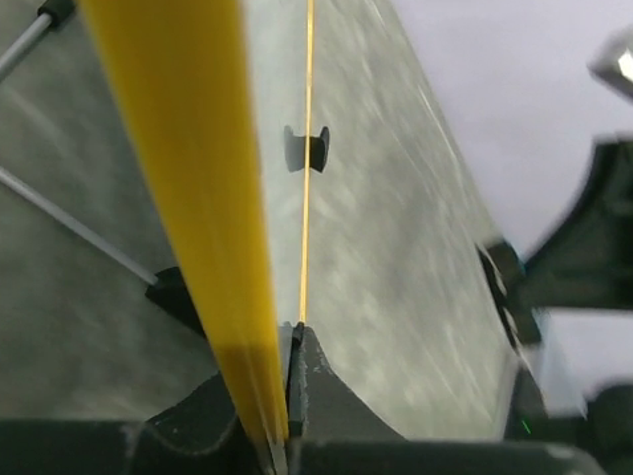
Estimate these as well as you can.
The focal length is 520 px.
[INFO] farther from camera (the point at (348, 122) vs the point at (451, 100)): The point at (451, 100).
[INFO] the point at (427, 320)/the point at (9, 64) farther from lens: The point at (427, 320).
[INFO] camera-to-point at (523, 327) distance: 329 millimetres.
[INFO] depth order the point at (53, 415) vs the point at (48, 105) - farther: The point at (48, 105).
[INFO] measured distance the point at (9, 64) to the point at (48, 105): 21 millimetres.
